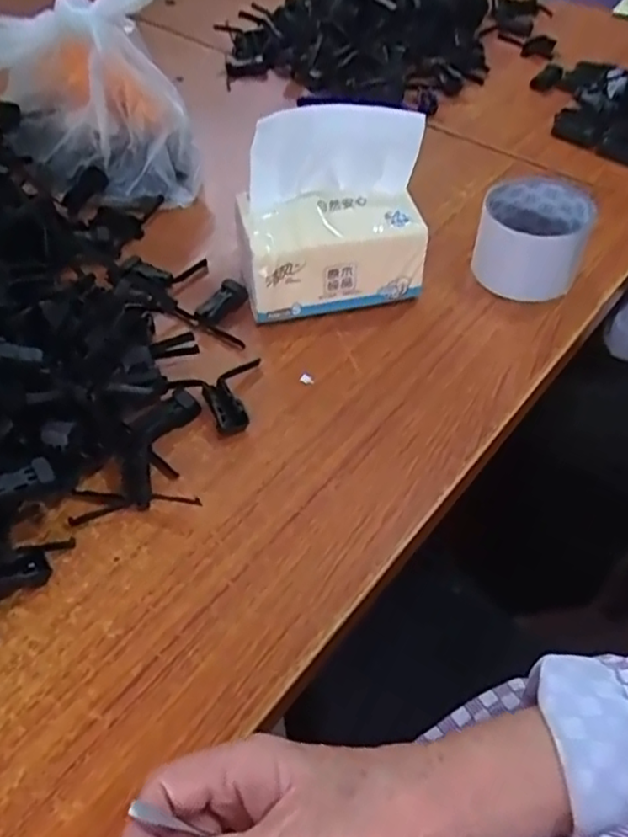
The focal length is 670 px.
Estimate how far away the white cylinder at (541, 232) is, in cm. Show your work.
Opposite edges: (476, 235), (590, 235)
True size ~ 9.3 cm
Apparent size = 590 - 476 = 114 px
Depth = focal length * true size / apparent size = 670 * 9.3 / 114 = 54.7 cm
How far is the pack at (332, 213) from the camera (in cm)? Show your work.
Opposite edges: (329, 104), (329, 313)
True size ~ 16.1 cm
Apparent size = 313 - 104 = 209 px
Depth = focal length * true size / apparent size = 670 * 16.1 / 209 = 51.6 cm
